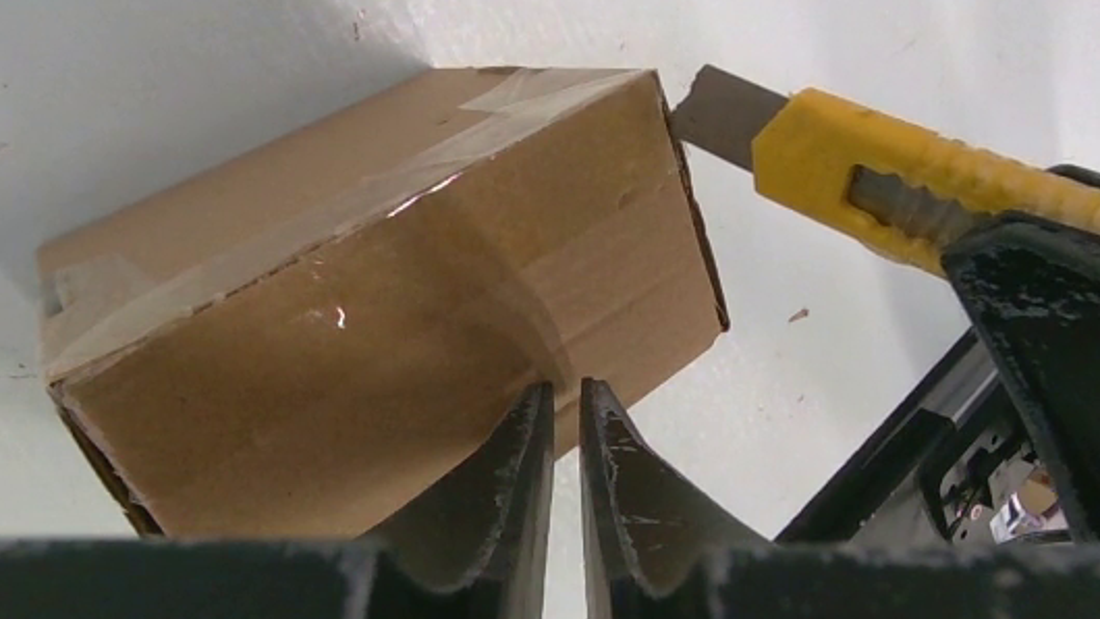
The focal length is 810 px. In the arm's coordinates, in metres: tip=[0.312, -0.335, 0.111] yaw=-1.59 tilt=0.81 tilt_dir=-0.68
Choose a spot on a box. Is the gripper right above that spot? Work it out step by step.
Box: at (291, 337)
Going straight down, the gripper lands at: (552, 376)
Offset right in the image ~ -0.046 m
Offset up in the image ~ 0.016 m
Image right, in the arm's axes = (cos(yaw), sin(yaw)) = (cos(-1.59), sin(-1.59)) = (-0.019, -1.000)
Image up, in the arm's axes = (-sin(yaw), cos(yaw)) = (1.000, -0.019)
Move = offset right * image right + offset up * image up = -0.046 * (-0.019, -1.000) + 0.016 * (1.000, -0.019) = (0.017, 0.046) m
Target = tip + move = (0.312, -0.335) + (0.017, 0.046) = (0.329, -0.289) m
Length of the move = sqrt(0.017**2 + 0.046**2) = 0.049 m
Lined up (within 0.02 m)? 0.049 >= 0.02, so no
